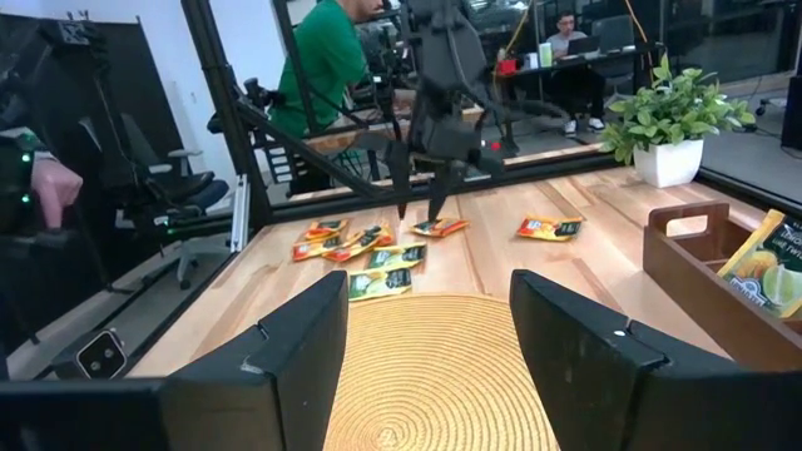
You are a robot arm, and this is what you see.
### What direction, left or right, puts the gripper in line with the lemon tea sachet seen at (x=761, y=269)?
right

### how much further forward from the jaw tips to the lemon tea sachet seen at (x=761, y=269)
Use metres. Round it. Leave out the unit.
0.16

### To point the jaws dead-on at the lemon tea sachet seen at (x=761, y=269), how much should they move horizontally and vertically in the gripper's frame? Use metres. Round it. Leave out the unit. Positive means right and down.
(0.25, 0.08)

